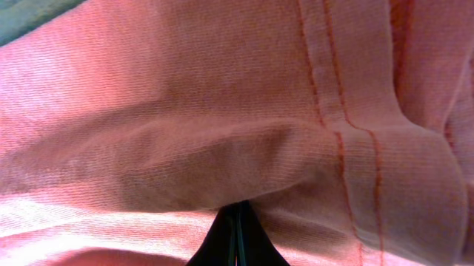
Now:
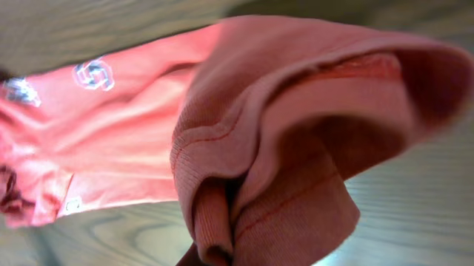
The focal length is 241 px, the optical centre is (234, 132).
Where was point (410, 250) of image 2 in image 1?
out of view
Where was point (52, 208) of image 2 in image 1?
out of view
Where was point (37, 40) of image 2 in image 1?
out of view
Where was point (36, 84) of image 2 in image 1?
out of view
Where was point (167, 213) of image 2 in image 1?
out of view
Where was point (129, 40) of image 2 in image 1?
out of view
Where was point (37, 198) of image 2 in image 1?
out of view
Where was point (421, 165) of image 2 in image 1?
out of view
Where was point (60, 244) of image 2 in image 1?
out of view
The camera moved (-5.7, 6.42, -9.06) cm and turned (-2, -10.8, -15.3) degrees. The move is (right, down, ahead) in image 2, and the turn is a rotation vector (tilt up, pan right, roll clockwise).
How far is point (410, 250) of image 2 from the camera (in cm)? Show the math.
Match in image 1: out of view, so can't triangulate
Depth ≈ 19.7 cm
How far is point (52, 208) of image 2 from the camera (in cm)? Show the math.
Match in image 1: out of view, so can't triangulate
Depth ≈ 38.2 cm
